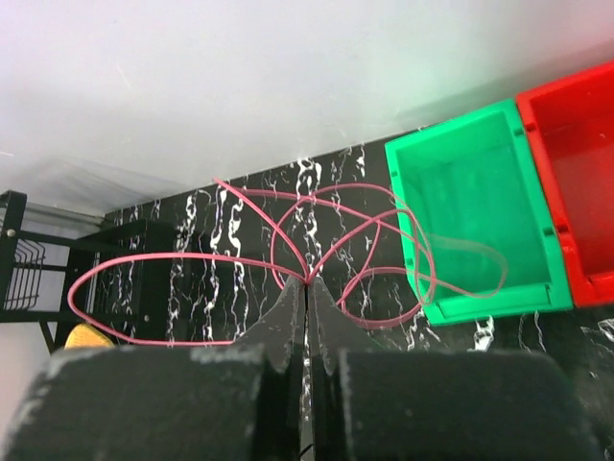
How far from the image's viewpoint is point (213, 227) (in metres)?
0.604

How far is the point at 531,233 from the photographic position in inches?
14.21

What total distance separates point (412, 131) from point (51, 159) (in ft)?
1.605

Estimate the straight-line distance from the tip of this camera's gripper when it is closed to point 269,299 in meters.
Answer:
0.379

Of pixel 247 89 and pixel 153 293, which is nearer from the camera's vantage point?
pixel 247 89

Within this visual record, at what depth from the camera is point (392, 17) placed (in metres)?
0.283

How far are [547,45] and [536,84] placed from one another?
0.184 ft

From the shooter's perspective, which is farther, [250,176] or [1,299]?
[250,176]

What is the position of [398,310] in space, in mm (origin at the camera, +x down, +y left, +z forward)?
(85, -98, 419)

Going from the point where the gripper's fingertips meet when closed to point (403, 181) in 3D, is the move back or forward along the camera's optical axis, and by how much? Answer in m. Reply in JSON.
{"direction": "forward", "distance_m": 0.220}

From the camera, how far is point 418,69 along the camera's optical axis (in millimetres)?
343

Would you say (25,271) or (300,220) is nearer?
(300,220)

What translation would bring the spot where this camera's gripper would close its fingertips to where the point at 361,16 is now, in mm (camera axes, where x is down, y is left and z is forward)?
(-184, -40, 133)

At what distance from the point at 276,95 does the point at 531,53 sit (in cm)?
23.3

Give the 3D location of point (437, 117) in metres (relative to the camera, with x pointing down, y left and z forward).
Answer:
(-0.132, -0.144, 0.424)

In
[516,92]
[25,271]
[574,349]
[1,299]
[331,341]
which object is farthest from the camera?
[25,271]

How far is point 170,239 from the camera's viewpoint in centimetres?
62.5

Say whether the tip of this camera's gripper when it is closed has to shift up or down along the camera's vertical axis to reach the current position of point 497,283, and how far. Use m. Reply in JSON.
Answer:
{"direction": "down", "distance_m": 0.029}

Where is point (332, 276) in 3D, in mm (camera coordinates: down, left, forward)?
(52, -27, 472)

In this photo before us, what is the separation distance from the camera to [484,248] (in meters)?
0.382

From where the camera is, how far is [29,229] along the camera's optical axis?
0.705 m

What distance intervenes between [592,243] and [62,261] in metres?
0.839

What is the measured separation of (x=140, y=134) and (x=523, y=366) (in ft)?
1.633

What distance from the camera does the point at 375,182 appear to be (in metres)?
0.466

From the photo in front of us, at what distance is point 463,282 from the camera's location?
386 mm

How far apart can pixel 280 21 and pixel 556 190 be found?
250 mm

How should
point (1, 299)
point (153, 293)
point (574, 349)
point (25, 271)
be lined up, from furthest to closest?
point (25, 271) → point (153, 293) → point (1, 299) → point (574, 349)
